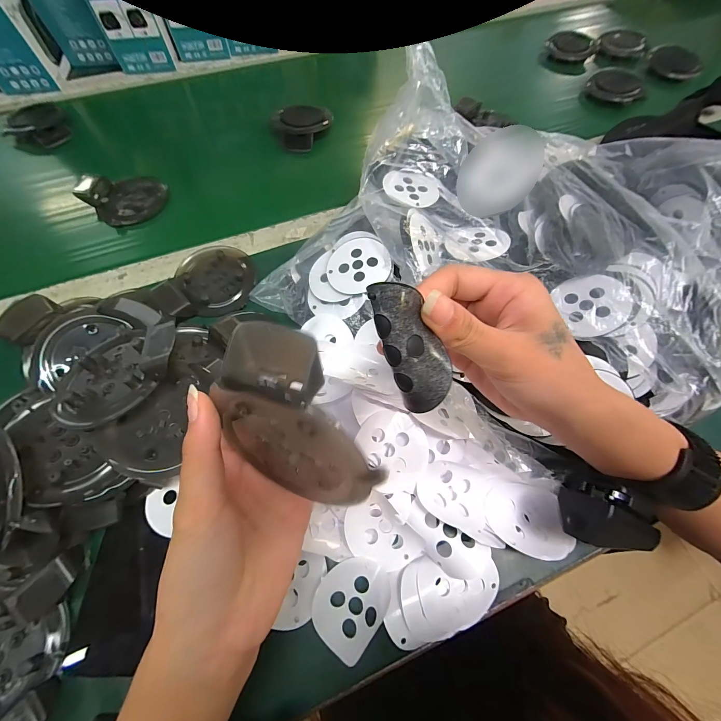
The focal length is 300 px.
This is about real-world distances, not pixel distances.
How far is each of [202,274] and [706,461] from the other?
440 millimetres

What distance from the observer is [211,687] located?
13.6 cm

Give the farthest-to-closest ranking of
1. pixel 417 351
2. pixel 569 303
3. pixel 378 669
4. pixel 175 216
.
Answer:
pixel 175 216
pixel 569 303
pixel 378 669
pixel 417 351

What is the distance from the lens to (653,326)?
250 mm

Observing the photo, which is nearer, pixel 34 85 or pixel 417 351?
pixel 417 351

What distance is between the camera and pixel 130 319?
0.273 metres

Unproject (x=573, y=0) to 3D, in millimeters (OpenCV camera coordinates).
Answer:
(484, -817, 691)

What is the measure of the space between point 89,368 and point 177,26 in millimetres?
611

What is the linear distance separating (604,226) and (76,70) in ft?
2.745

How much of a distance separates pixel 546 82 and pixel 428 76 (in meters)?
0.491

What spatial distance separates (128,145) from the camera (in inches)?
23.12

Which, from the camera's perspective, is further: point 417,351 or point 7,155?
point 7,155

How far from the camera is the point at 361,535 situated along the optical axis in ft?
0.754

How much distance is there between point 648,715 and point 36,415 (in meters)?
0.414

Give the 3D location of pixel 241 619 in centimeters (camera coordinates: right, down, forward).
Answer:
(-5.5, 12.1, 14.2)

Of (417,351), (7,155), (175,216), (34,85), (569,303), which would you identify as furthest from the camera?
(175,216)

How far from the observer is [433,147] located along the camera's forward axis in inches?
12.06

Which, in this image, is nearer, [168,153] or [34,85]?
[34,85]

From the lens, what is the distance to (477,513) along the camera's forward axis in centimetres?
23.7

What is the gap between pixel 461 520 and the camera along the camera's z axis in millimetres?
223

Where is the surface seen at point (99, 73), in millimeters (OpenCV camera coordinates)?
(-449, -494, 523)

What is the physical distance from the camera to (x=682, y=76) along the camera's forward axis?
550mm

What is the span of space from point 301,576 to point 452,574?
4.33 inches
